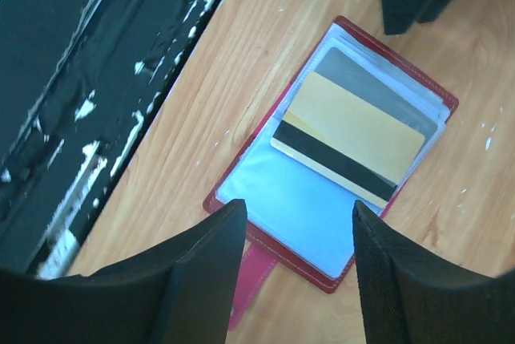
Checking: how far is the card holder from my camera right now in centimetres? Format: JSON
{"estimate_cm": 22.0}
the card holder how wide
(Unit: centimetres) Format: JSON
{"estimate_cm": 9.9}
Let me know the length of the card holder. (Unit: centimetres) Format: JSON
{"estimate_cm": 15.6}
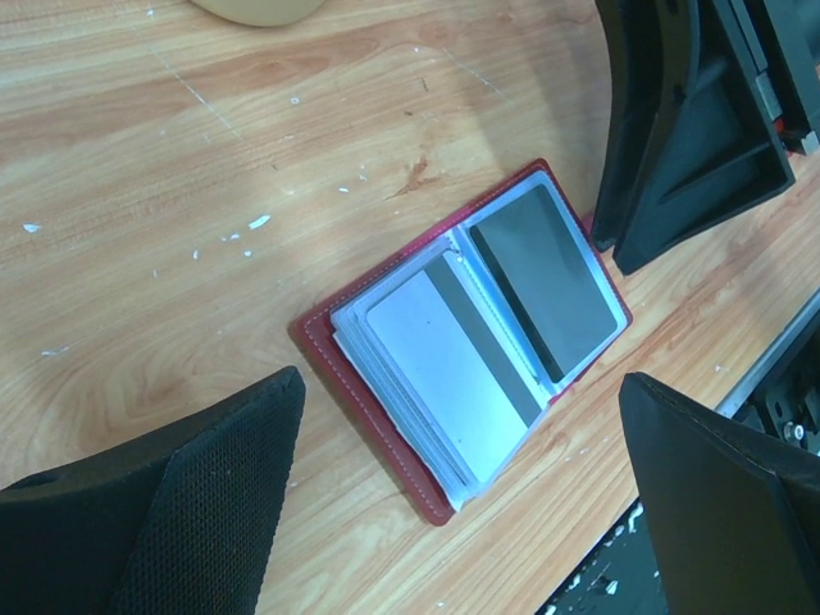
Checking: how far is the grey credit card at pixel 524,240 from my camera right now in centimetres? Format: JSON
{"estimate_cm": 26.7}
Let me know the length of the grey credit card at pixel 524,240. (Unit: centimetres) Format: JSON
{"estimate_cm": 8.4}
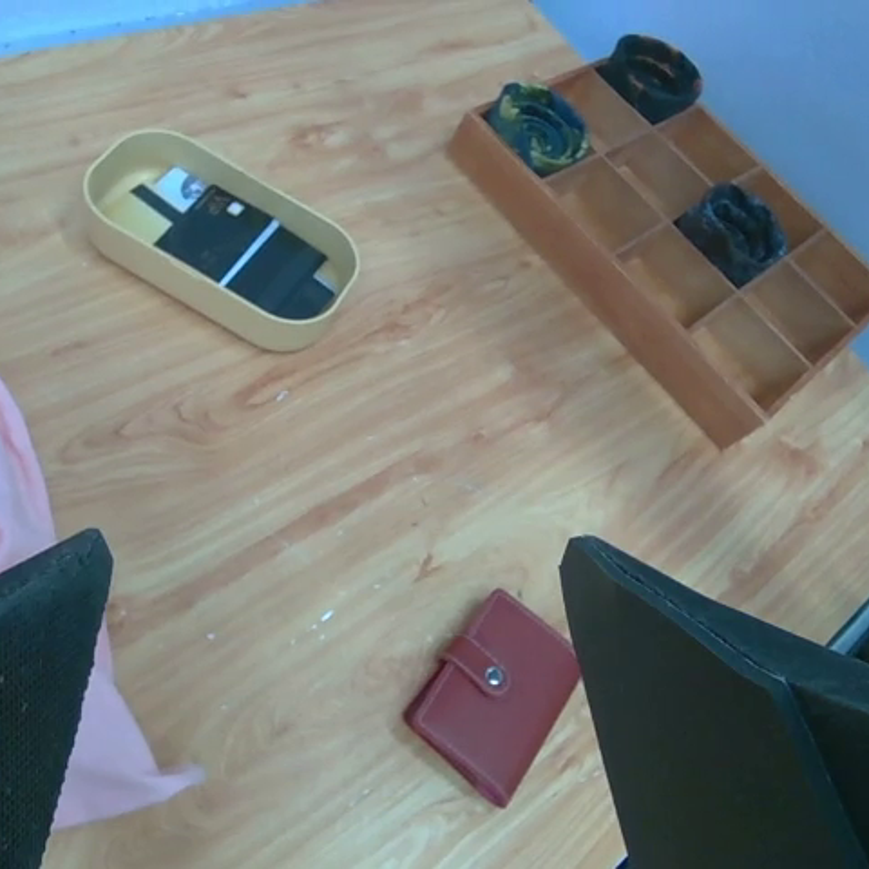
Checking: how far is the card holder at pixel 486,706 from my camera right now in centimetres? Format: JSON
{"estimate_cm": 44.7}
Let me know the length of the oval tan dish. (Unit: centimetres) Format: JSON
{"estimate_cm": 19.4}
